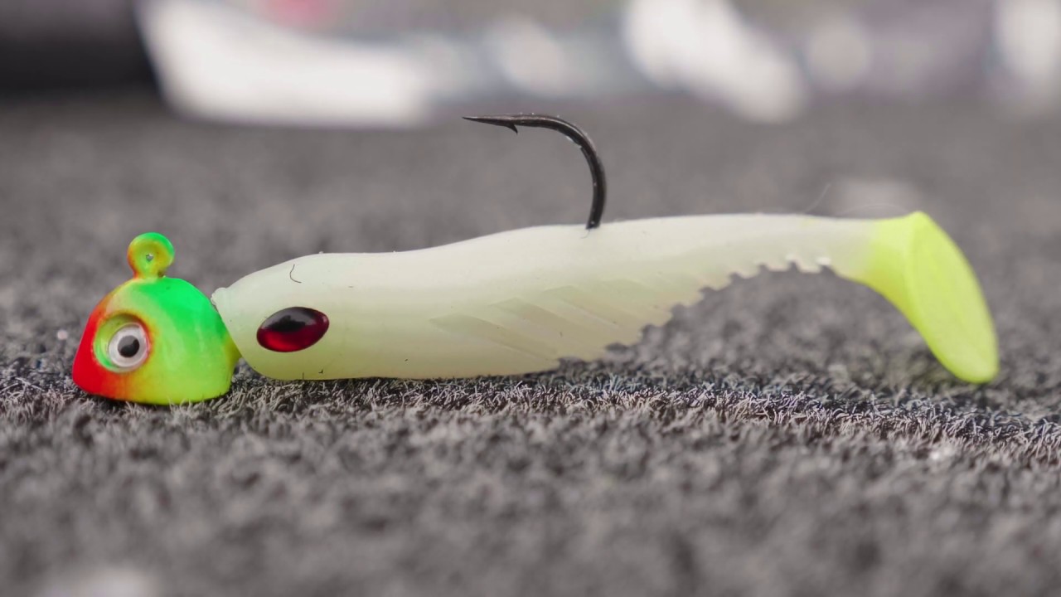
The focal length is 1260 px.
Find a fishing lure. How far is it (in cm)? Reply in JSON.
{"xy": [506, 299], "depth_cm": 12.8}
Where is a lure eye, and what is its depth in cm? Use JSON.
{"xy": [292, 329], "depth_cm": 12.4}
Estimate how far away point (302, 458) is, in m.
0.116
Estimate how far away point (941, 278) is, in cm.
13.8
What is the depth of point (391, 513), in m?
0.108
